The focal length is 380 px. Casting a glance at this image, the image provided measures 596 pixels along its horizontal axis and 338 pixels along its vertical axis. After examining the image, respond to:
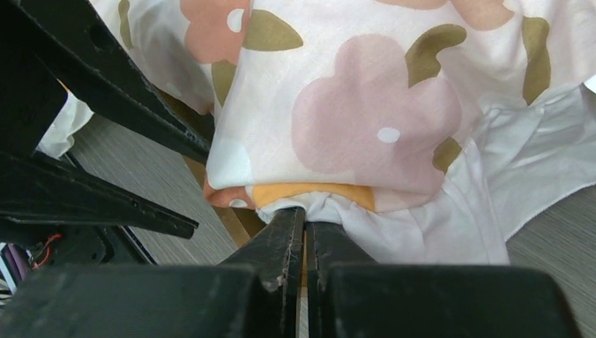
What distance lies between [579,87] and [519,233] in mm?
118

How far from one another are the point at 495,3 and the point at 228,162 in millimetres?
120

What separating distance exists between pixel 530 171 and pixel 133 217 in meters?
0.20

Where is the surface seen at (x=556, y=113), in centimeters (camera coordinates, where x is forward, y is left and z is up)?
(17.3, -12.2, 2.6)

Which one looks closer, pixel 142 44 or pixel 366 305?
pixel 366 305

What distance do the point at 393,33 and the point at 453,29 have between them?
0.077 ft

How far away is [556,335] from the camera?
0.03 m

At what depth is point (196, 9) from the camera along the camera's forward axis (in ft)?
0.55

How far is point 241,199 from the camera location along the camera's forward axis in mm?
140

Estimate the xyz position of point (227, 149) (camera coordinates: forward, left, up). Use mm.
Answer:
(138, 25, 7)

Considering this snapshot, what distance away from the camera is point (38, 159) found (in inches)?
5.02

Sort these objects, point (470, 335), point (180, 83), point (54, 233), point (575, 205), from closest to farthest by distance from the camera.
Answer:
point (470, 335), point (180, 83), point (575, 205), point (54, 233)

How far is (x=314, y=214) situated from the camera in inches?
4.62

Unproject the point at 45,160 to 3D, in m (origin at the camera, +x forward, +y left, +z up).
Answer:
(0.129, 0.084, 0.003)

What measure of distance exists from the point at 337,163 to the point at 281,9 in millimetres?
59

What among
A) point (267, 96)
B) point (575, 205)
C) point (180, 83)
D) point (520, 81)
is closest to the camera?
point (267, 96)

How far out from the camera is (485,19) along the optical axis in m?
0.14

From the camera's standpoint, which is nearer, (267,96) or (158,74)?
(267,96)

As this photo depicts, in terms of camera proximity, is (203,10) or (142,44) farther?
(142,44)

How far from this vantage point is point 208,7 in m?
0.17

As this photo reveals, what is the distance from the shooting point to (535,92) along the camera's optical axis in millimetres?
162

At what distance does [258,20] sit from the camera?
136 mm

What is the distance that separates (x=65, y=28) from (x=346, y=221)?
4.15 inches
